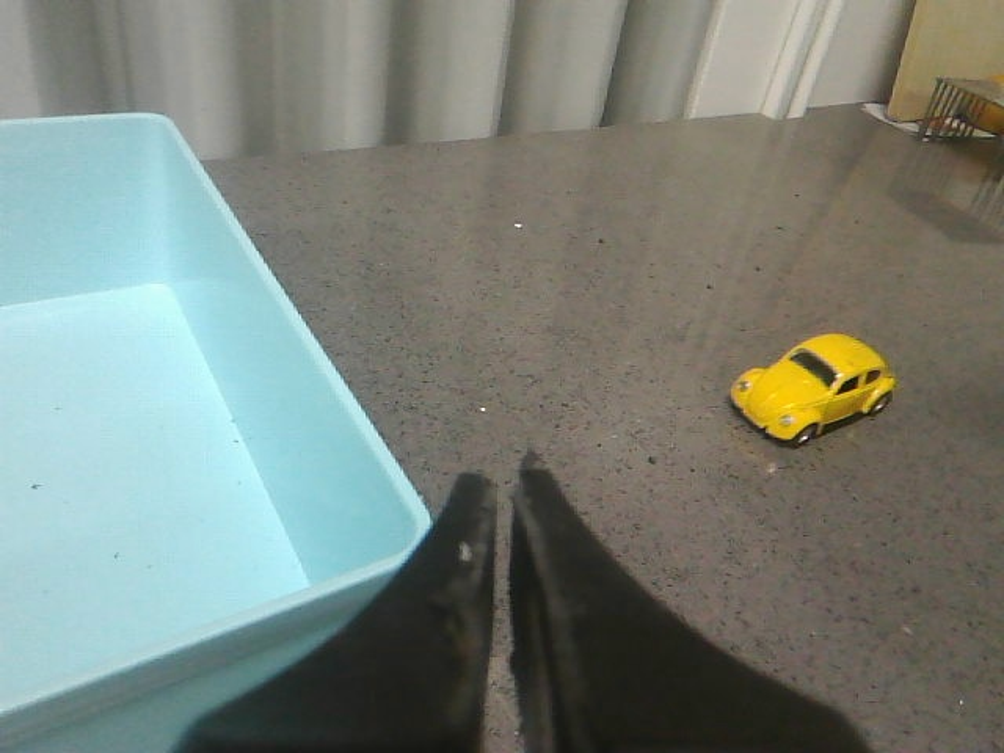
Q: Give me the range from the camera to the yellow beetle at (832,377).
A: 42.3 centimetres.
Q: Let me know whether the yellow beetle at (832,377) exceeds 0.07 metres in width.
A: No.
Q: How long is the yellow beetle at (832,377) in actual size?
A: 8.2 centimetres.
